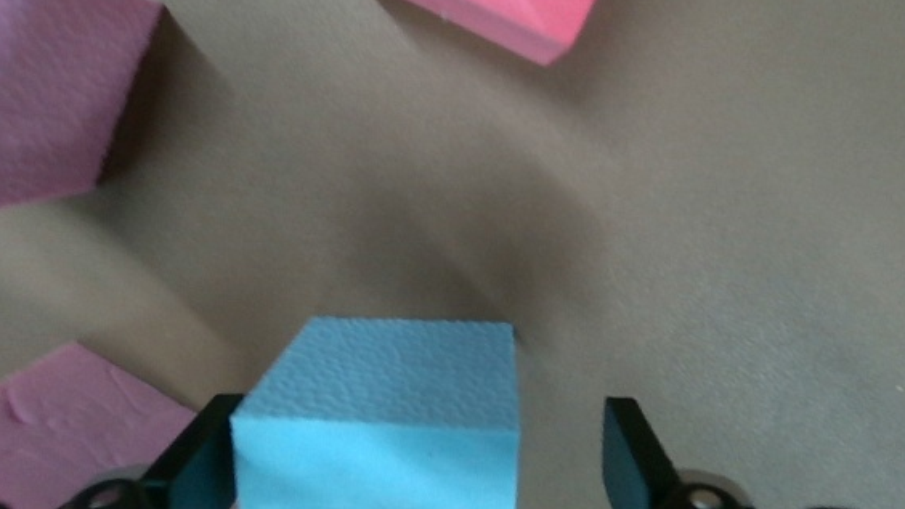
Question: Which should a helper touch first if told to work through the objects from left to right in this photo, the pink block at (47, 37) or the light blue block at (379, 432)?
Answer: the pink block

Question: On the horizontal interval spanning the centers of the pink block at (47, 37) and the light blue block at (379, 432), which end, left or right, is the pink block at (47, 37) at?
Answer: left

